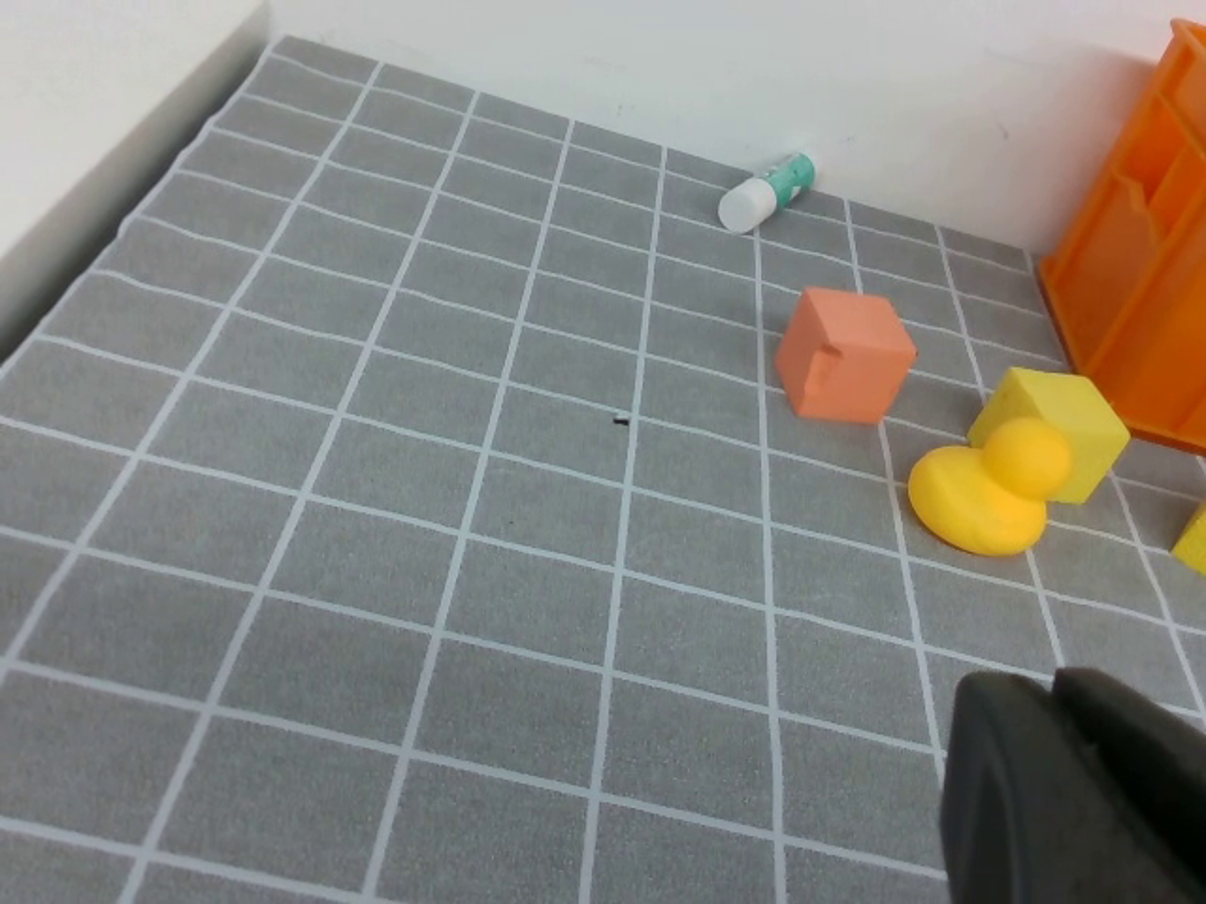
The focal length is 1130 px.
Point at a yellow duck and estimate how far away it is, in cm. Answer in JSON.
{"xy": [982, 498], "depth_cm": 40.1}
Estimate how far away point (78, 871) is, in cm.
25.2
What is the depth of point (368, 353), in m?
0.417
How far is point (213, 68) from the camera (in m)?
0.549
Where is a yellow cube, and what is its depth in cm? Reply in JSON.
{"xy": [1065, 400], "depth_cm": 41.8}
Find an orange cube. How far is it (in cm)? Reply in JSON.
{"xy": [848, 353], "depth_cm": 43.2}
